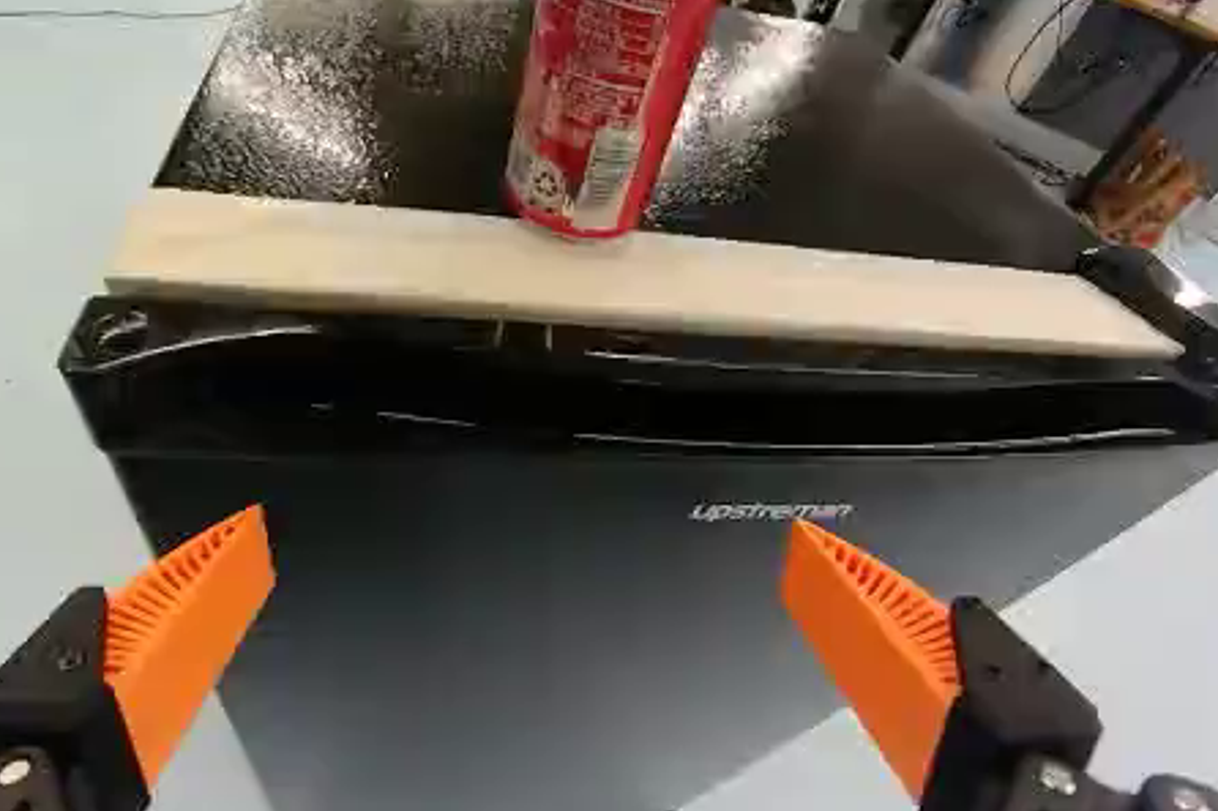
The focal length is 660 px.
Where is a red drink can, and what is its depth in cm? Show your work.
Position in the image: (621, 58)
Endpoints: (531, 37), (687, 93)
Span in the image = sqrt((687 - 531)^2 + (93 - 37)^2) = 166 px
Real span: about 5.5 cm
Distance = focal length * real span / span in the image = 660 * 5.5 / 166 = 21.9 cm
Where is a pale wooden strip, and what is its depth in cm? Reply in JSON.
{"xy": [643, 279], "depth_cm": 24.9}
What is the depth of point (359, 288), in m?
0.215
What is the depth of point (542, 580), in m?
0.285
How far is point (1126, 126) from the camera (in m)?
2.520
